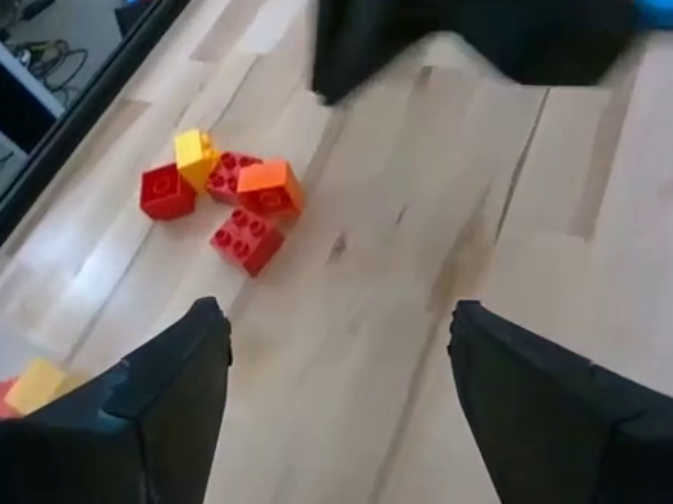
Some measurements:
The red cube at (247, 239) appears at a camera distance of 0.30 meters.
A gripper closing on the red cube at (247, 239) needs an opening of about 0.04 meters.
